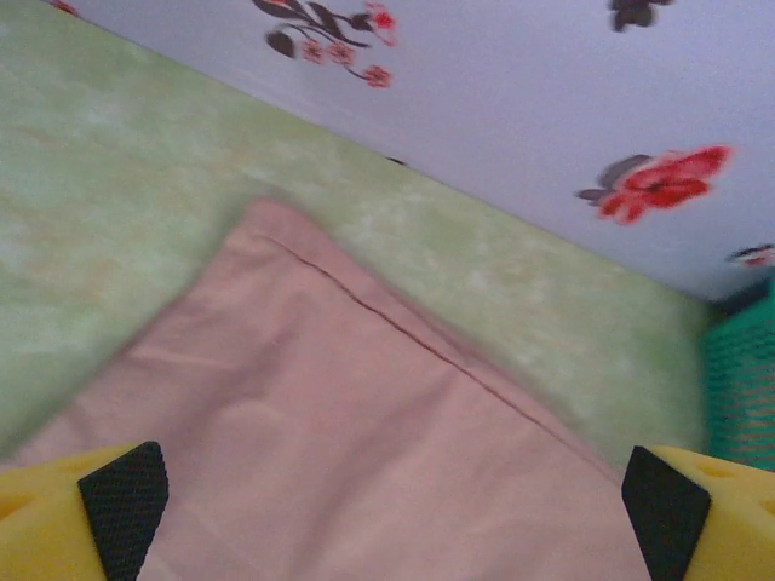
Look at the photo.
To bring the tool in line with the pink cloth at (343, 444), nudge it left.
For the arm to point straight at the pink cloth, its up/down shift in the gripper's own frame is 0.192 m down.
